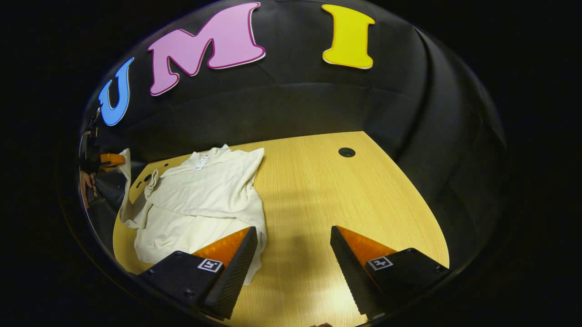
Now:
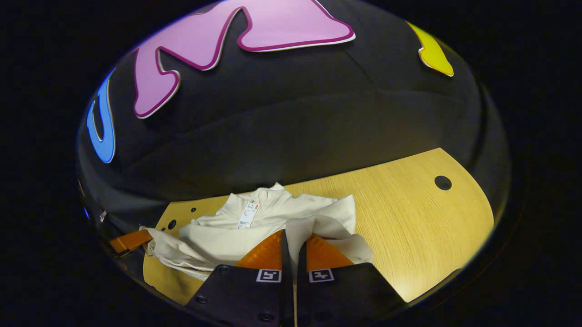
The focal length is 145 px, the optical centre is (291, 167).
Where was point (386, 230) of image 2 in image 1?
[282, 173]
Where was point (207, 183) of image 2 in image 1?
[180, 142]
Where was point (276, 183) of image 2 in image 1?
[225, 144]
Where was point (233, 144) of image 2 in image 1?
[199, 114]
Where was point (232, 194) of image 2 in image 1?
[194, 152]
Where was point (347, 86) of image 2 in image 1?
[260, 84]
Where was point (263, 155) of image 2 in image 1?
[215, 122]
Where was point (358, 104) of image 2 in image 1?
[268, 93]
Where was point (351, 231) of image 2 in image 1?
[252, 168]
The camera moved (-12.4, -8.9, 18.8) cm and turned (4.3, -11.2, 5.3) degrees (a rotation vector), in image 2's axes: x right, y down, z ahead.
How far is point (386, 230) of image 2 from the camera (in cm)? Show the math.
In image 1: (282, 173)
Lens distortion: too large to triangulate
Depth by eye ≈ 20.9 cm
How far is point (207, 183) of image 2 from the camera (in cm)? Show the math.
In image 1: (180, 142)
Lens distortion: too large to triangulate
Depth by eye ≈ 34.7 cm
